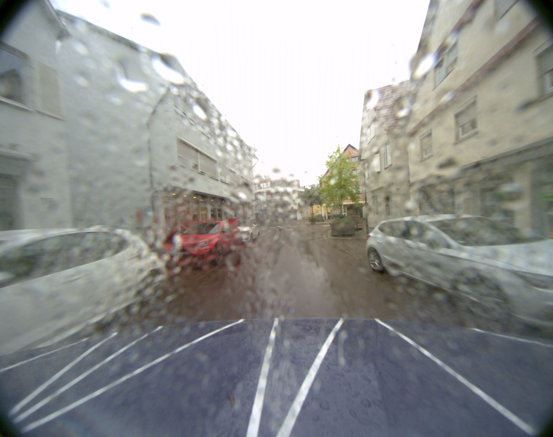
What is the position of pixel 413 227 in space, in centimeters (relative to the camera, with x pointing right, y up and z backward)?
(283, -15, -404)

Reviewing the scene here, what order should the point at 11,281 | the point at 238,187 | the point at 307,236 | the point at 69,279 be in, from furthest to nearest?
the point at 238,187 > the point at 307,236 > the point at 11,281 > the point at 69,279

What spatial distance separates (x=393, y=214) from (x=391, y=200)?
103 cm

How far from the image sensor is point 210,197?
1432 centimetres

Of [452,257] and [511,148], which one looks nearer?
[452,257]

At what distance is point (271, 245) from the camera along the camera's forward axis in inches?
473

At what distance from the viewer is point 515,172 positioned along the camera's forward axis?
17.9 feet

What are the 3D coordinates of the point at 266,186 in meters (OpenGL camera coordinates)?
(-3.27, 10.11, -57.51)

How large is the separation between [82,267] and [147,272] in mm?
993

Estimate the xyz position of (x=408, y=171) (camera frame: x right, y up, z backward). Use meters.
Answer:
(8.26, 3.09, -12.27)

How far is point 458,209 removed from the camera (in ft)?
25.7

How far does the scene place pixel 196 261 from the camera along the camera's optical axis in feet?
19.2

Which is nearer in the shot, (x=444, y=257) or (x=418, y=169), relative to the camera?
(x=444, y=257)

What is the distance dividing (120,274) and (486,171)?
9855mm

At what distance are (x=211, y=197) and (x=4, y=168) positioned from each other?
9.58 meters

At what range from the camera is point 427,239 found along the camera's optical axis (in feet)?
11.7

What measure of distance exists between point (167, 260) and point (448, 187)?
12313mm

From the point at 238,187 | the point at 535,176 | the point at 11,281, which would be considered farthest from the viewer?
the point at 238,187

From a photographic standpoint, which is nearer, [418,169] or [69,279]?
[69,279]

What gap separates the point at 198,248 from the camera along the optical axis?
19.6 feet

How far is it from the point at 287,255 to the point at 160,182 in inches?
279

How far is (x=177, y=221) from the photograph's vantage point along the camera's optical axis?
10963mm

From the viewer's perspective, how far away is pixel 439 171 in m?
8.95
